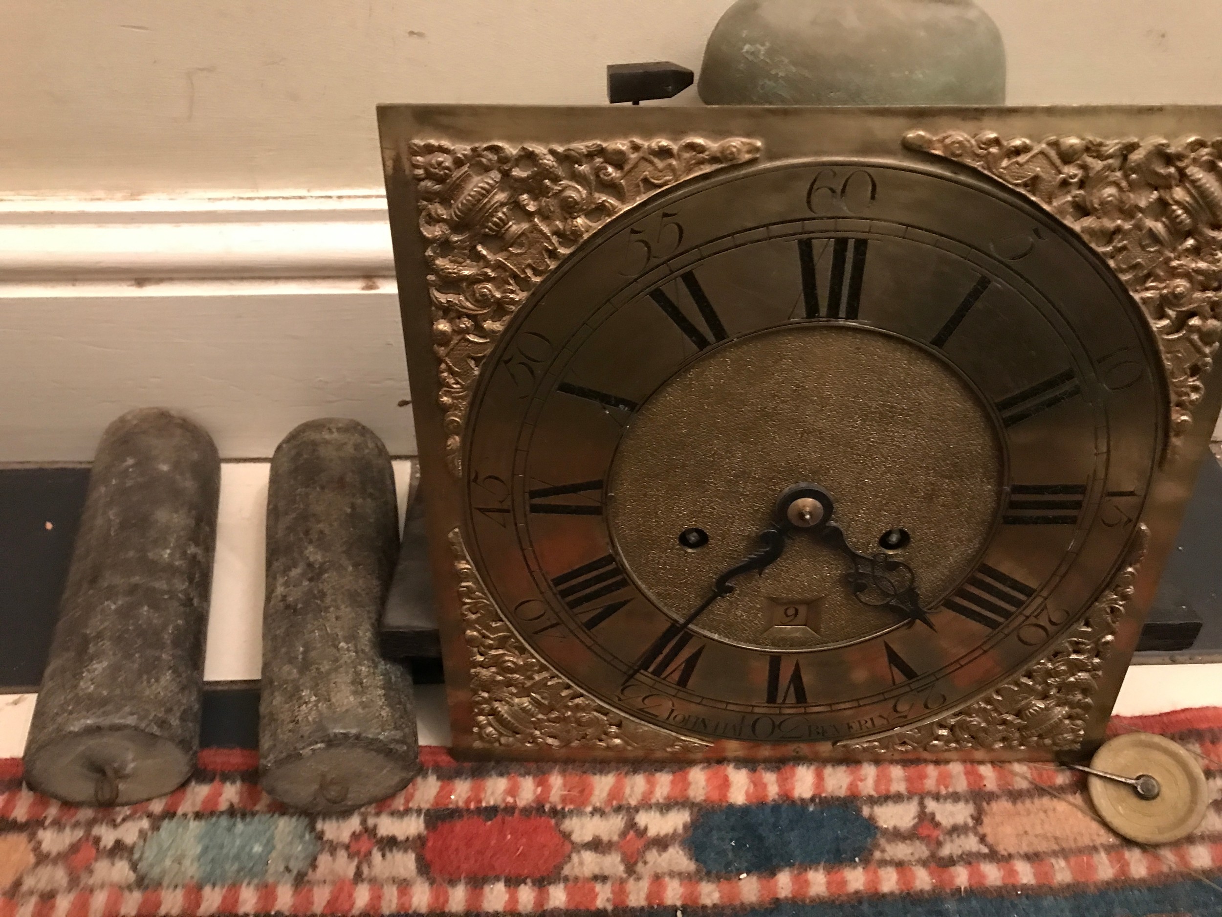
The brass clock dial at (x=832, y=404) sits 0.556m from the camera.
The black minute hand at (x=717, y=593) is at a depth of 0.598m.
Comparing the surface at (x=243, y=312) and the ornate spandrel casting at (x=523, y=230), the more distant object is the surface at (x=243, y=312).
